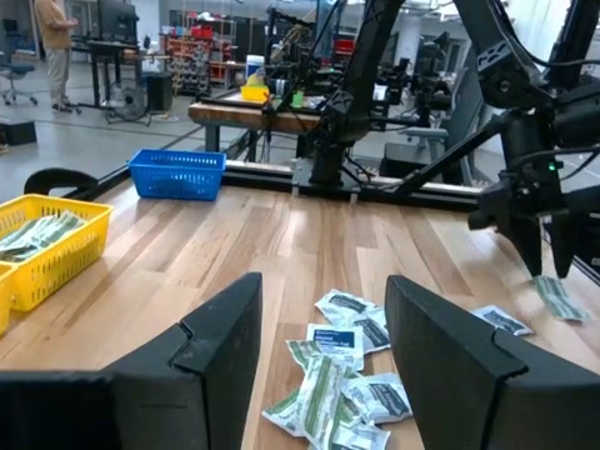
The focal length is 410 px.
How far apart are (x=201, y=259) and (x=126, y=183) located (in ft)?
1.069

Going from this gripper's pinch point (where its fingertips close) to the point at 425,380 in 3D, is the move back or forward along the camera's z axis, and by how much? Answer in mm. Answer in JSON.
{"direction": "back", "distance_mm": 27}

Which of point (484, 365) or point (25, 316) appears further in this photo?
point (25, 316)

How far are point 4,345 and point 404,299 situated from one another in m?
0.364

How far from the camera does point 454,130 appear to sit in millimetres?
1757

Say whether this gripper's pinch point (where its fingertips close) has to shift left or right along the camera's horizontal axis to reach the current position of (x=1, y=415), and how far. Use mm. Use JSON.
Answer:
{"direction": "left", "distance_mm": 34}

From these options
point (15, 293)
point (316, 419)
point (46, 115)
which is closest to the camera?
point (316, 419)

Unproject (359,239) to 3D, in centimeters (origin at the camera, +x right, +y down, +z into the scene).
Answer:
(8.7, 2.1, 59.7)

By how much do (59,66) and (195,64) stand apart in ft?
4.437

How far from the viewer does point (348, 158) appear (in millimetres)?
782

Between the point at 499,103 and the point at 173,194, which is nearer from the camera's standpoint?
the point at 499,103

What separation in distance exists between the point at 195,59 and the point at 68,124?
1.415m

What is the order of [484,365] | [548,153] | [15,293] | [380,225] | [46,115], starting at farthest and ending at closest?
[46,115]
[380,225]
[548,153]
[15,293]
[484,365]

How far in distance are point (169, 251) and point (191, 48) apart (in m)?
3.916

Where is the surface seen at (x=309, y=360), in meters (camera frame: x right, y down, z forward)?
(0.008, 0.112, 0.334)

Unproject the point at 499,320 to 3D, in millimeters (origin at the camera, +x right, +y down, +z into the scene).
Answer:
(212, 102, 430)

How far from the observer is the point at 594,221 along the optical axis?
0.729 meters

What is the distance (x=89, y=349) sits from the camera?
13.11 inches

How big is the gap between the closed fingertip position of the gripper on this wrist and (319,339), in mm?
271

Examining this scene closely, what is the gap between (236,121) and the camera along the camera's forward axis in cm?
120.9

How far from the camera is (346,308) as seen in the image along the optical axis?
42.3 centimetres

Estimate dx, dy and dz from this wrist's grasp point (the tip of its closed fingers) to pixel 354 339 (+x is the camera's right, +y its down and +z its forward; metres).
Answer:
(0.042, 0.085, 0.264)

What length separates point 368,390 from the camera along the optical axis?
1.037 ft

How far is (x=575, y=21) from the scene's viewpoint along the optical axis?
0.619 metres

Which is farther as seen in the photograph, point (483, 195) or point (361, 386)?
point (483, 195)

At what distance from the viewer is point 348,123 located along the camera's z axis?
0.690m

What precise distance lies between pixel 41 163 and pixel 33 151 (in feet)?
1.271
